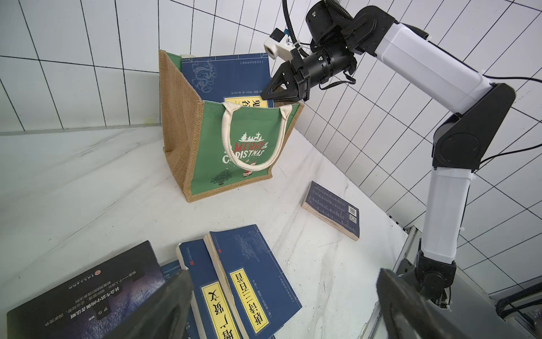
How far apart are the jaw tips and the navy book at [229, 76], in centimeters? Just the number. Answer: 40.0
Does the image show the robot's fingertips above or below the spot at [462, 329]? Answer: above
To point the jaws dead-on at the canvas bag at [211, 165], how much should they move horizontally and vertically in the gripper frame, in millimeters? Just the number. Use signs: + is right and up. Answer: (-145, -84)
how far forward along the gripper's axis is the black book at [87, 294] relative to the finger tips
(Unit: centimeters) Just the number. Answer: 8.7
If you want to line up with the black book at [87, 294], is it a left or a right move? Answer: left
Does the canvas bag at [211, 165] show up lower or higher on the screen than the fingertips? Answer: higher
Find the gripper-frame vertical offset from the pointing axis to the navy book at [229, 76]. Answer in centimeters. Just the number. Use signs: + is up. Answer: 7.3
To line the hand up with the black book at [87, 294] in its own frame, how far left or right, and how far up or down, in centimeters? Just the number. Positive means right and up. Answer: (-24.4, -15.1)
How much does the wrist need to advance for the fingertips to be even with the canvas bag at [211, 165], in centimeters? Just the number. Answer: 30.2
